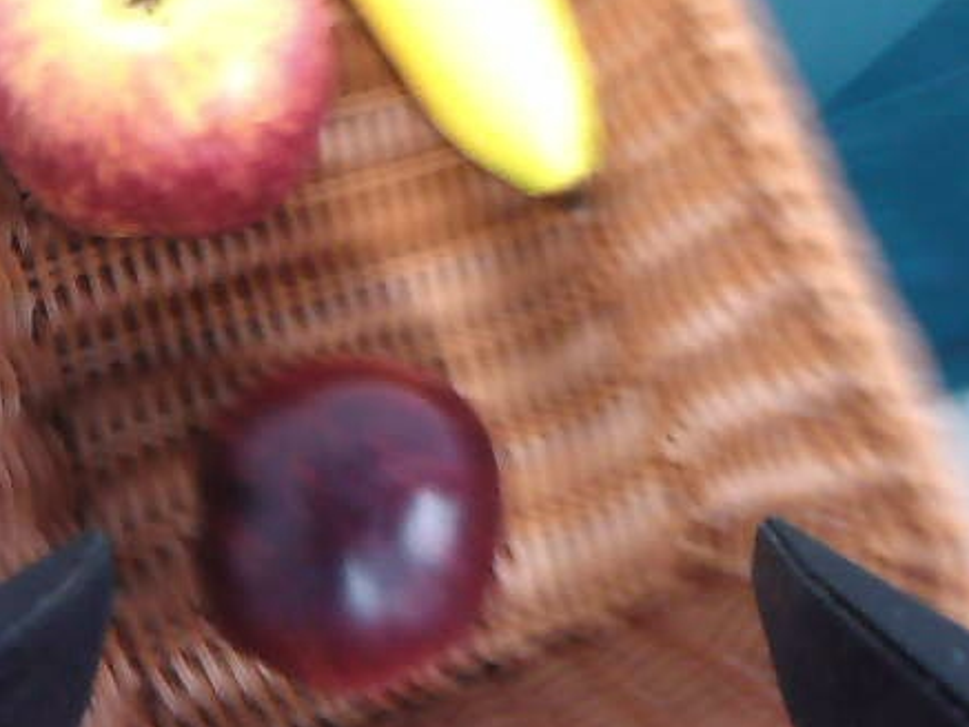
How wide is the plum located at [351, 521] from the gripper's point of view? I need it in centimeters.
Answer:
5.3 cm
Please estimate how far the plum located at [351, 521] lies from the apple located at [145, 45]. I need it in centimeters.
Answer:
8.9 cm
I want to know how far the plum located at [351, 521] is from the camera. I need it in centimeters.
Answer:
17.1 cm
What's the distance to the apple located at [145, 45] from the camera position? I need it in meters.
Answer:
0.174 m
